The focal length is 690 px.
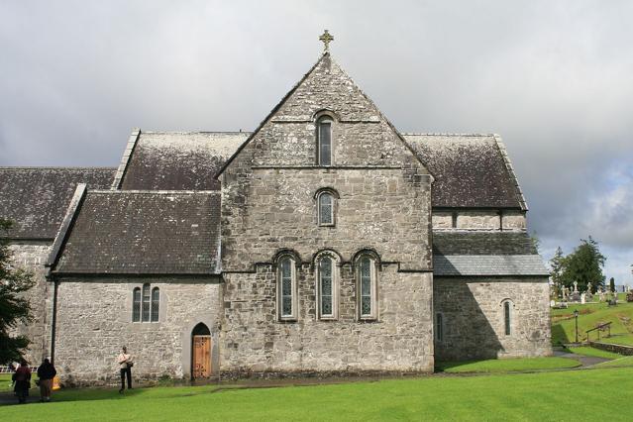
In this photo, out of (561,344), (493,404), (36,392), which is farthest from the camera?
(561,344)

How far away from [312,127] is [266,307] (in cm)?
856

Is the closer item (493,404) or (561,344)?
(493,404)

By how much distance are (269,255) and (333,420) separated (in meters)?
14.4

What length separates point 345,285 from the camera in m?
31.2

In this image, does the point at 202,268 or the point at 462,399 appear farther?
the point at 202,268

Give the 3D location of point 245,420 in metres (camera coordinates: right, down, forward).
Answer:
(-1.84, 5.41, 17.80)

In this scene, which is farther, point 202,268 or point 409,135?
point 409,135

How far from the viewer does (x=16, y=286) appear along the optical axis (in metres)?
30.2

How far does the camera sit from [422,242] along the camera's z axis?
31.7 meters

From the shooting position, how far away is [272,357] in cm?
3078

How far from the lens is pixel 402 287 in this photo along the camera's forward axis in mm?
31422

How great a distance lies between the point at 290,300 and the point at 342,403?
11.0 m

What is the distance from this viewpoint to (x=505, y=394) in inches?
796

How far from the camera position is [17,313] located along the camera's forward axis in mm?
26266

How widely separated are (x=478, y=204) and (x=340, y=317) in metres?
17.6

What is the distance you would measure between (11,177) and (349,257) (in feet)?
89.9

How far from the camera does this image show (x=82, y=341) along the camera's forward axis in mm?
31078

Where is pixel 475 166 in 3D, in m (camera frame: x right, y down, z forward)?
(10.88, -3.01, 47.06)

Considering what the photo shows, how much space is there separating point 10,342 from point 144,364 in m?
6.42

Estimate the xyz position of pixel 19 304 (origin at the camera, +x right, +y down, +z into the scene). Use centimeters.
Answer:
(-1216, 383, 2822)

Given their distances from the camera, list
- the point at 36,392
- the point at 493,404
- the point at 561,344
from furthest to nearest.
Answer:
the point at 561,344 > the point at 36,392 > the point at 493,404

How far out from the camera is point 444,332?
1479 inches
